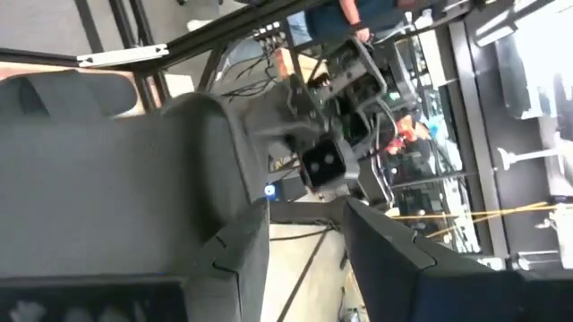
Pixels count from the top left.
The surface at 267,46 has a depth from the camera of 64.6in.
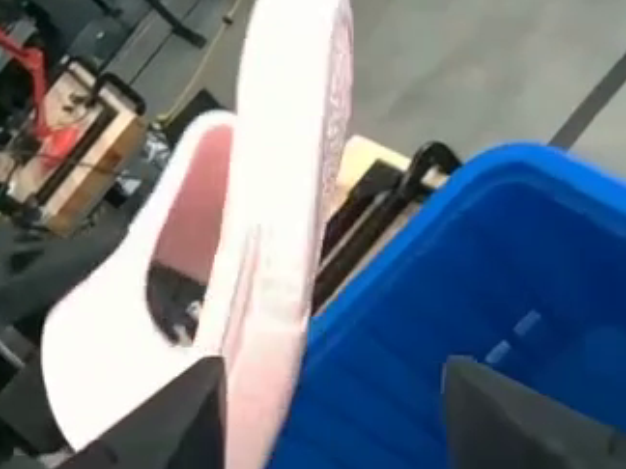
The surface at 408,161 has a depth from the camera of 30.2in.
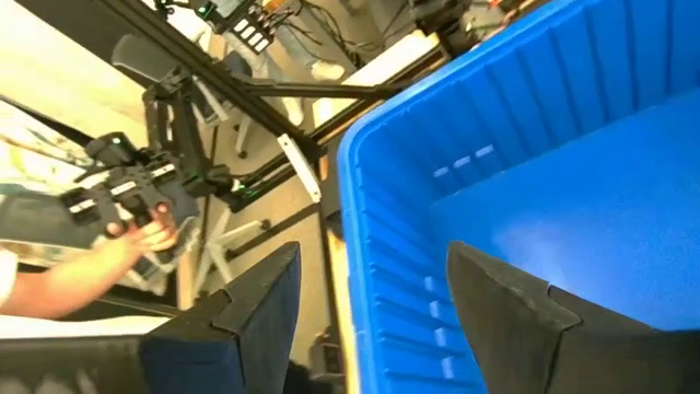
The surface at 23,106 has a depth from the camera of 88.8in.
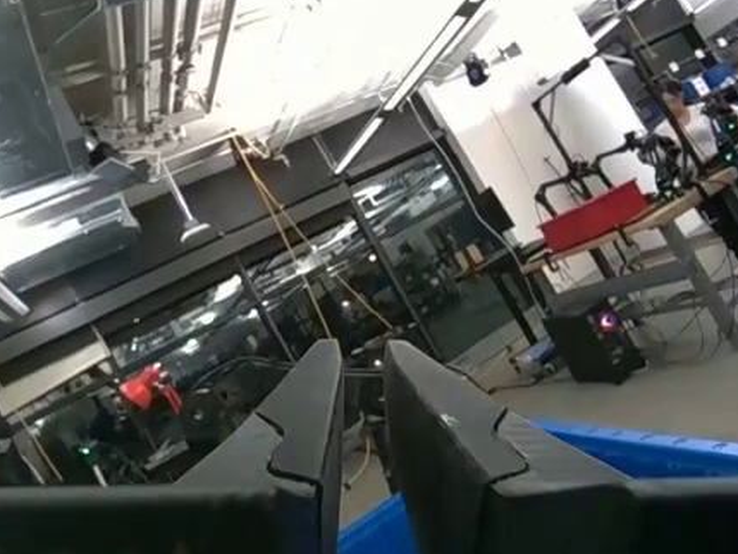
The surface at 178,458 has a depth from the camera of 117.2in.
